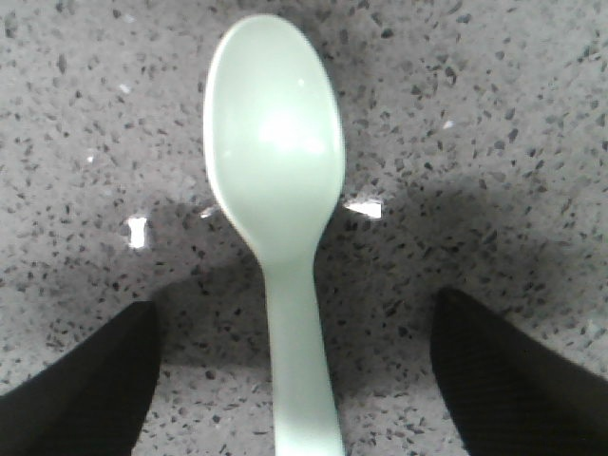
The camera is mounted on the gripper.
Laterally, the spoon located at (x=271, y=116) lies away from the gripper tips by 0.5cm left.
